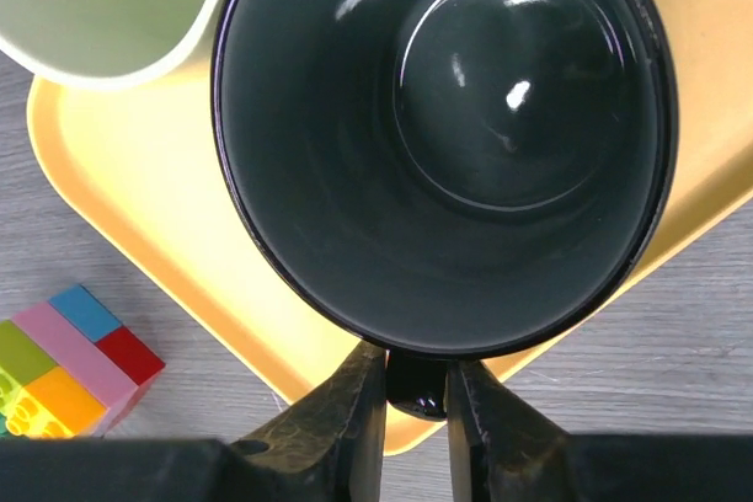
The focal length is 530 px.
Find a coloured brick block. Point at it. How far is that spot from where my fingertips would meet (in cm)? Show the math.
Where the fingertips would meet: pixel (416, 350), depth ~ 14.9 cm
Coloured brick block: pixel (75, 304), depth ~ 27.5 cm
Ahead = object depth - fingertip depth = 27.5 - 14.9 = 12.6 cm
Right of the fingertips ~ -18.0 cm
Down from the fingertips ~ -0.8 cm
Straight-line distance = sqrt(ahead**2 + right**2 + down**2) = sqrt(12.6**2 + (-18.0)**2 + (-0.8)**2) = 22.0 cm
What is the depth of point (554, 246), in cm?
13.2
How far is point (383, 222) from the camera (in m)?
0.138
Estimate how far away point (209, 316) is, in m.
0.247
